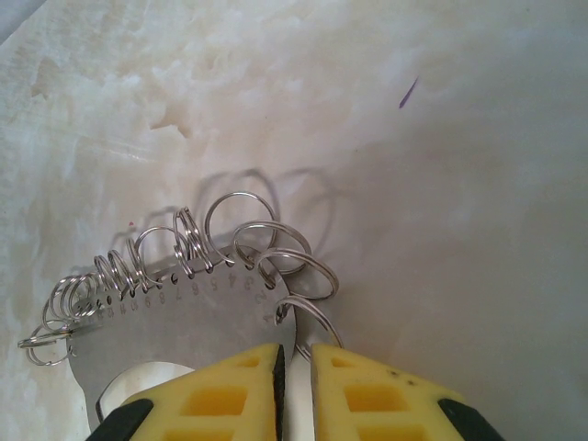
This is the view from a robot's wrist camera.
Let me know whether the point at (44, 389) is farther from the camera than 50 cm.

No

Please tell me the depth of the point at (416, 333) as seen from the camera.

8.6 cm

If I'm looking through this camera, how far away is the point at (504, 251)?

7.7 cm

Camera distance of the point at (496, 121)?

7.9 cm

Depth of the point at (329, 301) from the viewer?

10.1 cm

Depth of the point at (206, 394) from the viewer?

7.1 cm

